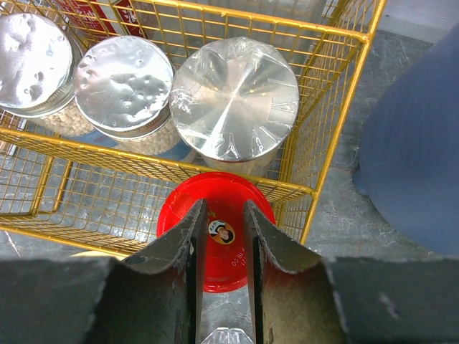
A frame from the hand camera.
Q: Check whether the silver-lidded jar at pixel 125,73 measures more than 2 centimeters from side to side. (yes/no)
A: yes
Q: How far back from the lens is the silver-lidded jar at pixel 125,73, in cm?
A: 15.5
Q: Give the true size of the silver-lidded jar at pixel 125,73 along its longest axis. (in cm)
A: 6.9
